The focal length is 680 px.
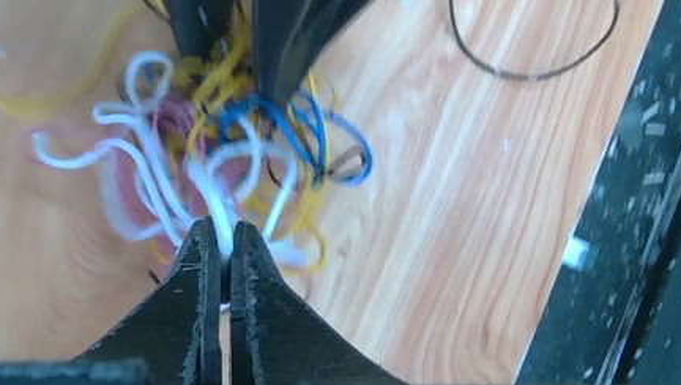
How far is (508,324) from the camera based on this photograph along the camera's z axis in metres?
0.278

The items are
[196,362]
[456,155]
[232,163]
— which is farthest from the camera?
[456,155]

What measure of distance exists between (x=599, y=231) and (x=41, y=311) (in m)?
0.228

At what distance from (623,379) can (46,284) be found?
22.5cm

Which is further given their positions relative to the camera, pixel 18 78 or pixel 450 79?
pixel 450 79

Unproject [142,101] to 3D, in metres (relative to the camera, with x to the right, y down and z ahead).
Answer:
(-0.076, -0.035, 0.253)

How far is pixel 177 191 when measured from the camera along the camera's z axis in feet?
0.808

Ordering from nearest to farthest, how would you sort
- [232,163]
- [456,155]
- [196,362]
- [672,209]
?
[196,362] → [232,163] → [456,155] → [672,209]

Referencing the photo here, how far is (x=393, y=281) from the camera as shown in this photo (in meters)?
0.271

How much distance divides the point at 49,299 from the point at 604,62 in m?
0.241

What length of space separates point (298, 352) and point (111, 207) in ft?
0.624

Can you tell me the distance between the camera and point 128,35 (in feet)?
0.852

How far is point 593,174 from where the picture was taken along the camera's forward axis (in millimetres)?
290

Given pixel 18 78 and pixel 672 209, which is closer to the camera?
pixel 18 78

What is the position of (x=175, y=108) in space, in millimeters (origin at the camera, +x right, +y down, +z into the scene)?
(-60, -30, 241)

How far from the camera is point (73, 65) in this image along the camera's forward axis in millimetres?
254

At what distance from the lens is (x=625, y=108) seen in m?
0.308

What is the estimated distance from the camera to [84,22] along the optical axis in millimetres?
257

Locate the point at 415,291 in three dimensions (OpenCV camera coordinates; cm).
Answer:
(2.7, 3.8, 27.2)

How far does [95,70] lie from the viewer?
0.256m

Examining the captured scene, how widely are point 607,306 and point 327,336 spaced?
0.241m

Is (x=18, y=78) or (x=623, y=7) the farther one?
(x=623, y=7)

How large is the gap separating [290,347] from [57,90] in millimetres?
207
